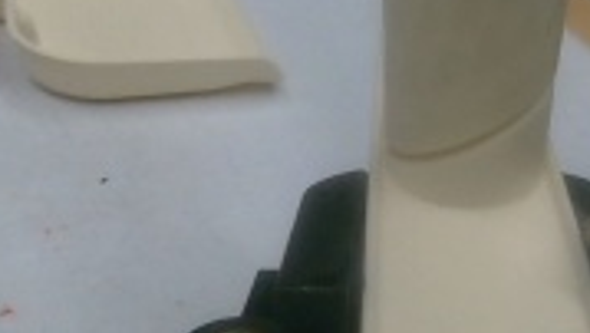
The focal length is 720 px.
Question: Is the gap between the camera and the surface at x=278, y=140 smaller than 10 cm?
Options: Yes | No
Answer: No

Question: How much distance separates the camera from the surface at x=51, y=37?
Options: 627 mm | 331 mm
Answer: 331 mm

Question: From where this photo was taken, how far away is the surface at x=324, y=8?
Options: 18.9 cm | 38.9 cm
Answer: 38.9 cm

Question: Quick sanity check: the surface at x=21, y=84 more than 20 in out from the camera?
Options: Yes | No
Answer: No

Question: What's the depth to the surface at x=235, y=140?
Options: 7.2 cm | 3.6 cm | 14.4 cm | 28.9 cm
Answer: 28.9 cm

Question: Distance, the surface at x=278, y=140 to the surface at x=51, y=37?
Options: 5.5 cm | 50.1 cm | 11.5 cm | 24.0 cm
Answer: 11.5 cm

